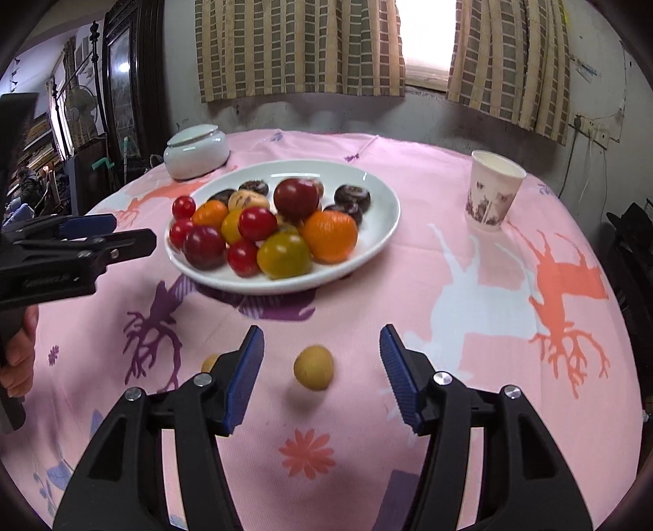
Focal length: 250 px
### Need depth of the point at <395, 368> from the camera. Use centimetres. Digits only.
9.4

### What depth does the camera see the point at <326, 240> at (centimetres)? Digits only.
20.1

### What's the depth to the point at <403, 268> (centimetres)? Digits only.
22.2

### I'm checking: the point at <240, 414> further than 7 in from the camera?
no

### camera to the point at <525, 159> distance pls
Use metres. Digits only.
0.665

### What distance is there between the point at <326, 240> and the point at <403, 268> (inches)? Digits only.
3.0

